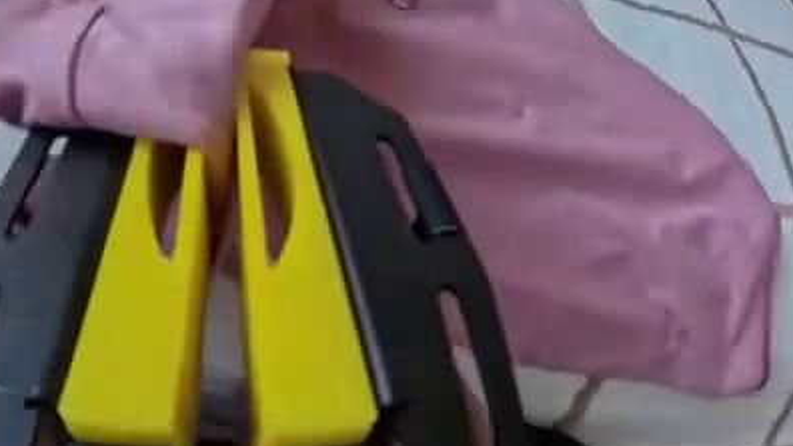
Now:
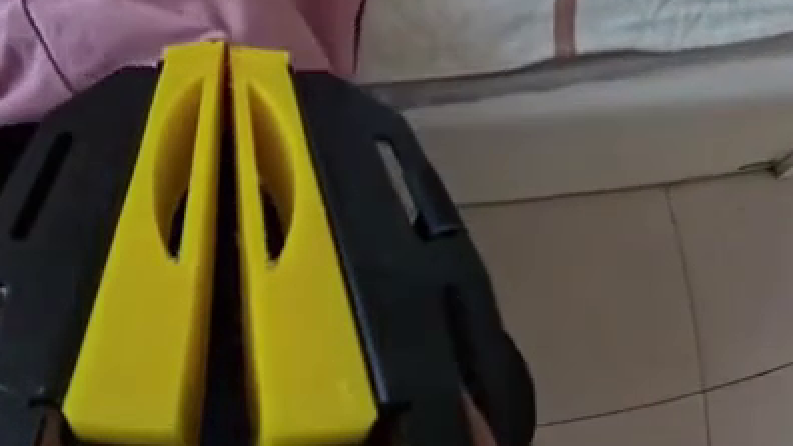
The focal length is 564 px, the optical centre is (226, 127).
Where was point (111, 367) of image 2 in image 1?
moved
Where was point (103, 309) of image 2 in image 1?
moved
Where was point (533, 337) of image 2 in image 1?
out of view
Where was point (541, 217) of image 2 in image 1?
out of view
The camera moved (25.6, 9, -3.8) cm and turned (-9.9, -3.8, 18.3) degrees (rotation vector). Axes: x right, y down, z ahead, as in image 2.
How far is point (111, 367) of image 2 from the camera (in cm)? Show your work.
In image 1: it moved, so can't triangulate
Depth by eye ≈ 6.5 cm
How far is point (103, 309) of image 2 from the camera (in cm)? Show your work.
In image 1: it moved, so can't triangulate
Depth by eye ≈ 7.1 cm
